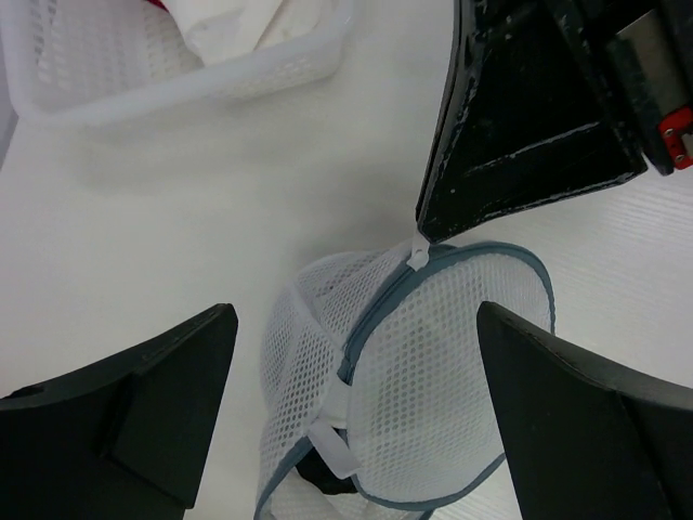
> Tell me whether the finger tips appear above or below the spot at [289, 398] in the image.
Above.
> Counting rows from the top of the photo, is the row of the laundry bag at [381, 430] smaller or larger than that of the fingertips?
Larger.
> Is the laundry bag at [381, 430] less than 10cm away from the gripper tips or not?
Yep.
